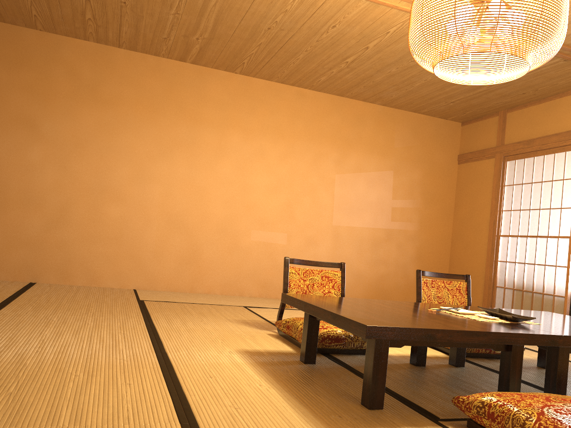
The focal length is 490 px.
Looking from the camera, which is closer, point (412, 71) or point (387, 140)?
point (412, 71)

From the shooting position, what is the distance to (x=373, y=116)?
6175mm

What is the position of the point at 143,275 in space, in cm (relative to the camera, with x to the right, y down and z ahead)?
(-151, 55, 524)

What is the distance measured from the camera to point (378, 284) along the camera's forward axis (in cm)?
619

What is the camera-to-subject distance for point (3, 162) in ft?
15.8

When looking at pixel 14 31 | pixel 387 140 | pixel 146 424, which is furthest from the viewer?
pixel 387 140

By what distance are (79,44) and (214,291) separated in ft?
9.64

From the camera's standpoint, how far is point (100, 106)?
5.11 meters

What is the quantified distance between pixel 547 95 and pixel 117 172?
4619mm

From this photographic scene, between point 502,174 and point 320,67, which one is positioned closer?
point 320,67

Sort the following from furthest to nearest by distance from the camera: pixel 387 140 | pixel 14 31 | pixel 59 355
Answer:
pixel 387 140
pixel 14 31
pixel 59 355

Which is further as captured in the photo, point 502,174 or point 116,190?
point 502,174

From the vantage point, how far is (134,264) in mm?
5214

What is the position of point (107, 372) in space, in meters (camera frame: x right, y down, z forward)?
(-0.77, 0.64, 2.14)

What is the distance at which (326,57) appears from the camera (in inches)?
191

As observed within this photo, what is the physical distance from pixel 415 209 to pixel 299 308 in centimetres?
419

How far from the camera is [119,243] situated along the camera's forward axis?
203 inches

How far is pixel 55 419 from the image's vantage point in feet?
5.16

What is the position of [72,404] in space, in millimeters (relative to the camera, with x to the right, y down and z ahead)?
(-742, 628, 1720)

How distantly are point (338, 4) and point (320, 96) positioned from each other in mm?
2170

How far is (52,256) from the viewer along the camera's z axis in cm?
495

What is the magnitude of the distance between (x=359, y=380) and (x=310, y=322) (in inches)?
16.1

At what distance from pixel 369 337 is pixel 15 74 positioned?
4.61m
